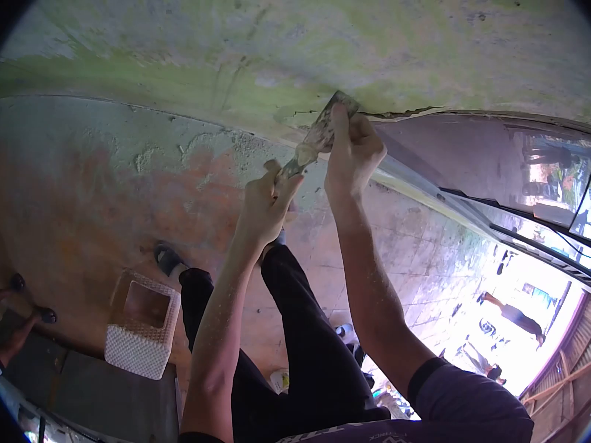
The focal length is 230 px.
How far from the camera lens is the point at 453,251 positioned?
1.805 metres

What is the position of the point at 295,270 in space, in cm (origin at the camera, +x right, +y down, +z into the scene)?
(-0.1, 17.7, 81.1)

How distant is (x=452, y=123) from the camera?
9.83 inches

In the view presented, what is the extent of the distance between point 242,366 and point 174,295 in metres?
0.538

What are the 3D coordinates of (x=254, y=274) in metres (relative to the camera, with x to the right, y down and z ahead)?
(-0.207, 0.266, 1.103)

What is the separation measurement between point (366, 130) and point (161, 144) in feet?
2.724

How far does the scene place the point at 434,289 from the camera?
1.866 metres

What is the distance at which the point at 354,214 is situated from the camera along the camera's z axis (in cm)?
28.0

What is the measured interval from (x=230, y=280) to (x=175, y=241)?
2.420 ft

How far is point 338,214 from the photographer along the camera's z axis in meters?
0.296

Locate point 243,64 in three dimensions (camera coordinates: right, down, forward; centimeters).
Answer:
(-6.9, -20.4, 23.9)

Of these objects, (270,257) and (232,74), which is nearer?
(232,74)

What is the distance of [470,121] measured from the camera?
0.203 meters

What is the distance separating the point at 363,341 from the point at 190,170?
2.828 feet

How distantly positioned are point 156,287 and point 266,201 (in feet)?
2.895

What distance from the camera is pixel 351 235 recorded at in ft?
0.975

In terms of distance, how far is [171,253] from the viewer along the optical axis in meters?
0.865

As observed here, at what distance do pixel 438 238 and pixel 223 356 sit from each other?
6.156 feet

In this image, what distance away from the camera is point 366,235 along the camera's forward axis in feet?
0.942
